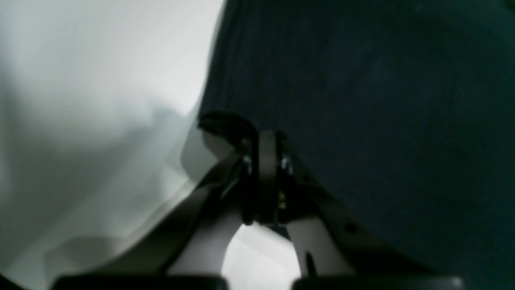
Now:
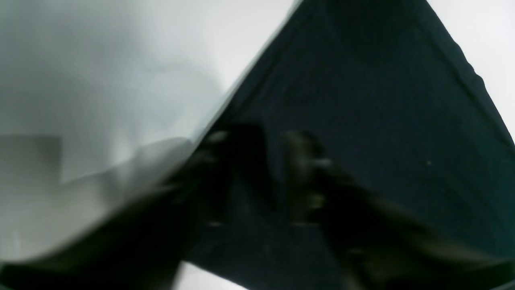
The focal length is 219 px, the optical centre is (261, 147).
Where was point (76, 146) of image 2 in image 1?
[116, 41]
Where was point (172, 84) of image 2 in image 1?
out of view
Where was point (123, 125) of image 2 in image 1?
[142, 19]
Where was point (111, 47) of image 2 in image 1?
out of view
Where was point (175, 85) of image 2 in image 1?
out of view
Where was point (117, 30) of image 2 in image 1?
out of view
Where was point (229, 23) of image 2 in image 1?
out of view
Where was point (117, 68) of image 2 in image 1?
out of view
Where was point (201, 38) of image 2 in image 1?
out of view
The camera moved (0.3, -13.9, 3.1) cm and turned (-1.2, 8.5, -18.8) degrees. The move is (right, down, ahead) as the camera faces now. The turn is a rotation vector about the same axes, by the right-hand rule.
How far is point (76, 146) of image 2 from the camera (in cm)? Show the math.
Same point in image 1: (116, 41)
Lens distortion: small
With the camera's turn undone = (116, 41) rotated by (1.2, -8.5, 18.8) degrees = (112, -28)
Disparity in y = -28 − 146 = -174 px
Pixels from centre = -28 − 147 = -175 px
Depth = (focal length × move down − pixels from centre × move ahead) / disparity = (219 × (-13.9) − (-175) × 3.1) / (-174) = (-3044.1 − (-542.5)) / (-174) = -2501.6 / (-174) = 14.4 cm
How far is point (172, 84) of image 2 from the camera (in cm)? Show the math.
Same point in image 1: out of view, so can't triangulate
Depth by eye ≈ 16.0 cm
